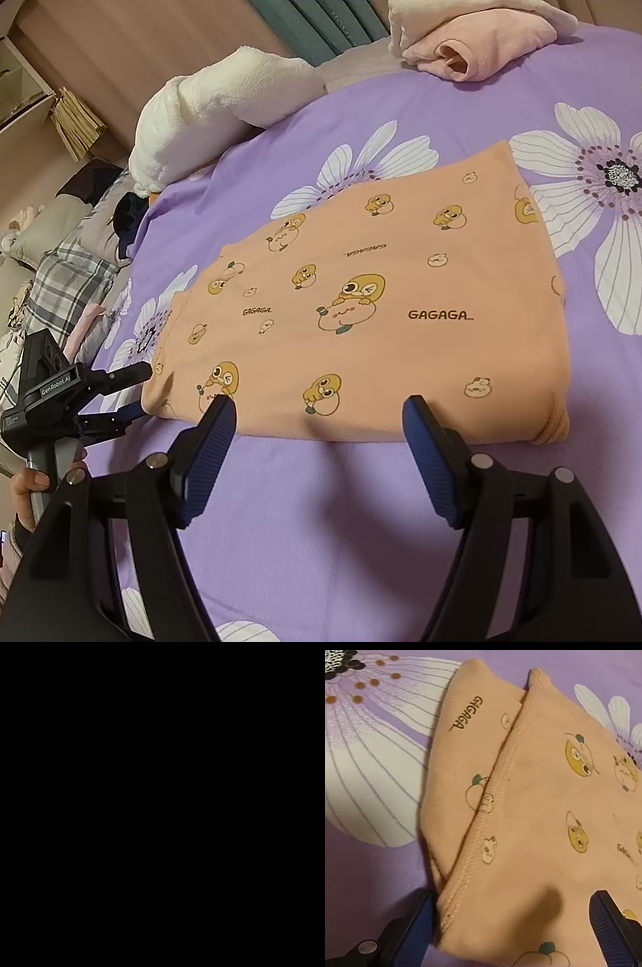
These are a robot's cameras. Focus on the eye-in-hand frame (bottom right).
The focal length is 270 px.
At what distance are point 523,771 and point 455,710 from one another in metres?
0.052

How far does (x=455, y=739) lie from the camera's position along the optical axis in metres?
0.130

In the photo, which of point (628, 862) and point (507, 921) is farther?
point (628, 862)

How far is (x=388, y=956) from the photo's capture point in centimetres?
7.0

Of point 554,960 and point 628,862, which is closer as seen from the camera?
point 554,960

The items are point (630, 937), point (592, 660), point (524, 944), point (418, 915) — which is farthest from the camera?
point (592, 660)

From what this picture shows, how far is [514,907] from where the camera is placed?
0.391 ft

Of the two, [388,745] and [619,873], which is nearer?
[388,745]

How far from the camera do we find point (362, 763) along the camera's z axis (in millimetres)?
116

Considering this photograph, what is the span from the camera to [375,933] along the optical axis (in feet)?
0.307

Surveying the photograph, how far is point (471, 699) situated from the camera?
0.471ft

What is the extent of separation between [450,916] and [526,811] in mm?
68

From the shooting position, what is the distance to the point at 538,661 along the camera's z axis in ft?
0.804

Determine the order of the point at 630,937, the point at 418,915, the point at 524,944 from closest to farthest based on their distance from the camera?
the point at 630,937, the point at 418,915, the point at 524,944

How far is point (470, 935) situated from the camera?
4.18 inches

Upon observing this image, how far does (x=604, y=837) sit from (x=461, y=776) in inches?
4.75

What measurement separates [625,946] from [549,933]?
5.9cm

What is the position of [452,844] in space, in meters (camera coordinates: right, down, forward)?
(-0.013, 0.015, 0.114)

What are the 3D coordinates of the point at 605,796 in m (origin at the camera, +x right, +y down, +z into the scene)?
(0.102, -0.011, 0.208)

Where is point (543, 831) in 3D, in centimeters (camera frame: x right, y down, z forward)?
(3.3, 1.2, 14.4)

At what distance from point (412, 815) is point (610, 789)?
0.176 metres

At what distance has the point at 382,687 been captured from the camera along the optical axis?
134mm
